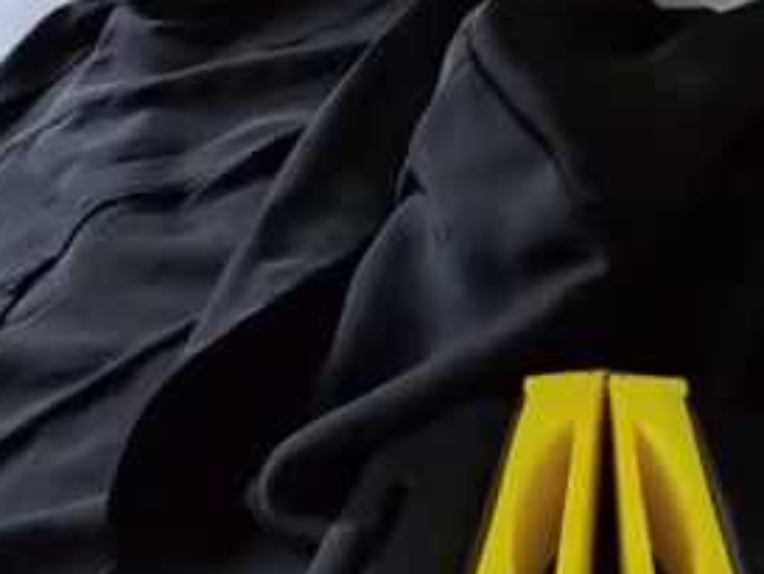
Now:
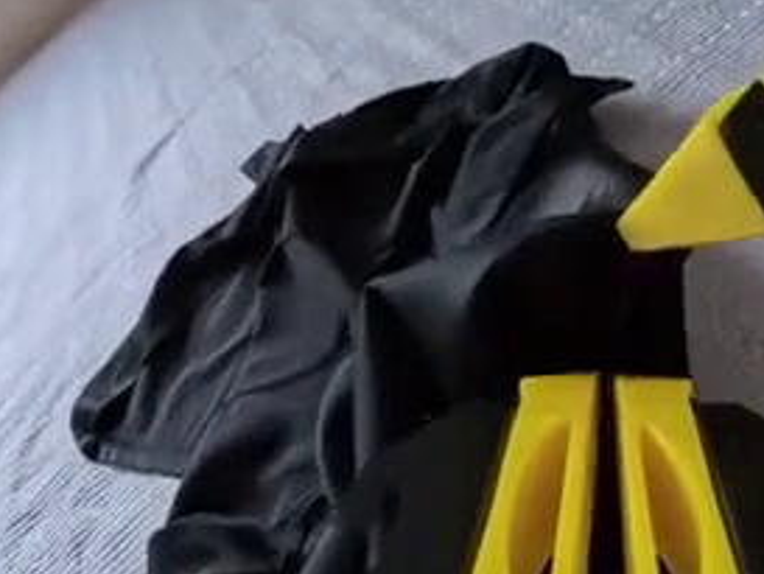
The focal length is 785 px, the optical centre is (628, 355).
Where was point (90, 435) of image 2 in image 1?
out of view
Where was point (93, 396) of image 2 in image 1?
out of view
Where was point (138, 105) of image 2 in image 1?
out of view
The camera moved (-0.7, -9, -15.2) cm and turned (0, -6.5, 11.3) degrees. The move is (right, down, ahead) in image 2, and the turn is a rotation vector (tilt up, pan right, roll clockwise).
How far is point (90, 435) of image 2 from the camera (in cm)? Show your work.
Match in image 1: out of view, so can't triangulate
Depth ≈ 66.8 cm
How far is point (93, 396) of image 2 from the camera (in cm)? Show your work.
Match in image 1: out of view, so can't triangulate
Depth ≈ 70.0 cm
